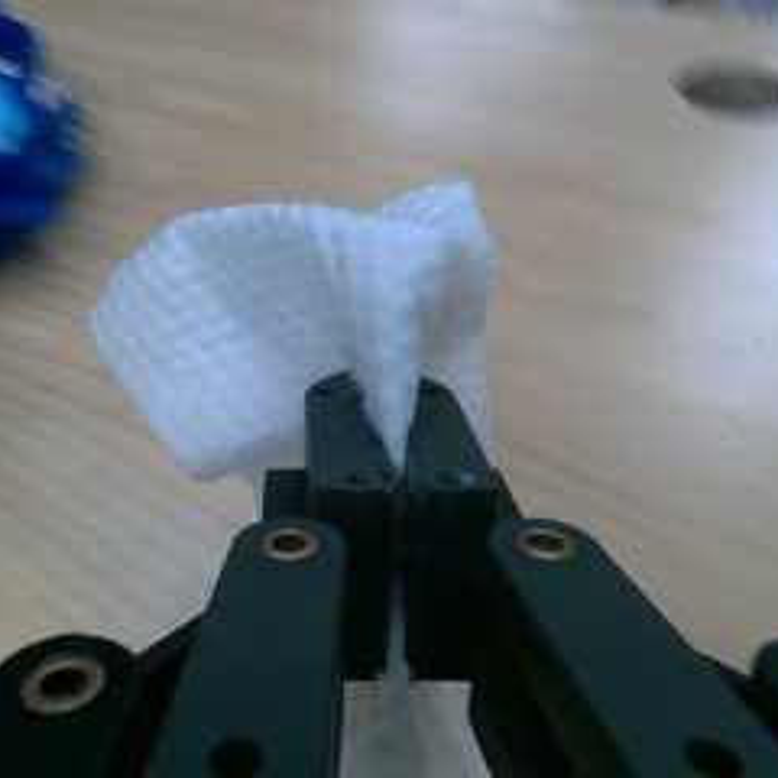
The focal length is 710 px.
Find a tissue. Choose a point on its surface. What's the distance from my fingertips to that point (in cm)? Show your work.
Where the fingertips would meet: at (371, 429), depth ≈ 11.2 cm
Tissue: at (273, 296), depth ≈ 11.5 cm
Ahead = object depth − fingertip depth = 11.5 − 11.2 = 0.3 cm
Right of the fingertips ≈ -1.6 cm
Down from the fingertips ≈ -2.1 cm
Distance = √(ahead² + right² + down²) = √(0.3² + (-1.6)² + (-2.1)²) = 2.7 cm
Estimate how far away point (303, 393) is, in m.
0.12
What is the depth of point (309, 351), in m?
0.11
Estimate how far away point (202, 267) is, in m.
0.12
